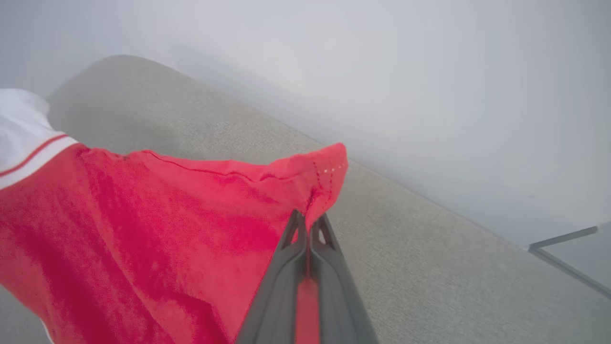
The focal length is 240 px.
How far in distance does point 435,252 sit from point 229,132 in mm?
335

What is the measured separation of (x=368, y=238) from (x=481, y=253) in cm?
14.7

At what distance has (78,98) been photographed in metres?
0.412

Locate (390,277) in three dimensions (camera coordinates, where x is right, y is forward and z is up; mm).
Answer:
(100, 272, -123)

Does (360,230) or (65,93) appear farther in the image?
(65,93)

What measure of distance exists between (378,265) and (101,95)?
1.763 ft

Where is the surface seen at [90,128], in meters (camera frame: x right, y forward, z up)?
(-0.350, 0.373, 0.071)

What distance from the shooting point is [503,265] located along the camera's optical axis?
0.286 meters

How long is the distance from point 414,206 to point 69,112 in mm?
587

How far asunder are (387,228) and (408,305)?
0.088m

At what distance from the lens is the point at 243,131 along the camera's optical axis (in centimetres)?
37.2

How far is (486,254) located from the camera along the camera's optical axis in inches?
11.53

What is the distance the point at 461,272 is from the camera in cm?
27.9

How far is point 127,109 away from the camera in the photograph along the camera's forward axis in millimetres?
393

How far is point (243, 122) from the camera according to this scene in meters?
0.383

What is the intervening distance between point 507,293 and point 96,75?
755mm

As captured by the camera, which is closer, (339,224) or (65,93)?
(339,224)

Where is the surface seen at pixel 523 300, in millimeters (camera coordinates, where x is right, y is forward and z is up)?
(262, 267, -154)

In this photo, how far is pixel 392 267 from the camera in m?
0.278

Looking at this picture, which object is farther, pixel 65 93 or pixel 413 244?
pixel 65 93

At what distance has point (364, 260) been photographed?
0.280m
